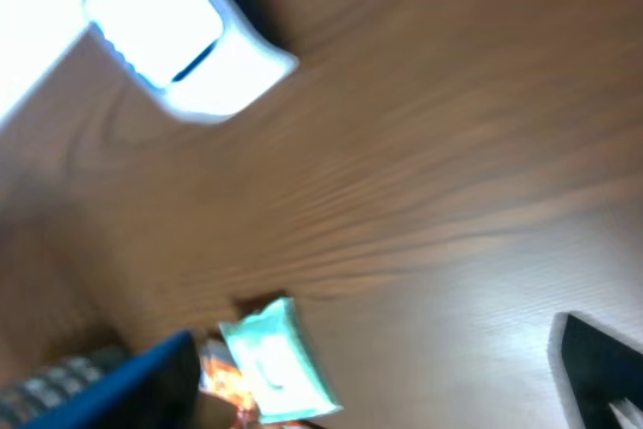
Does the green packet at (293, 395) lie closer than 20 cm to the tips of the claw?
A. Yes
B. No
B
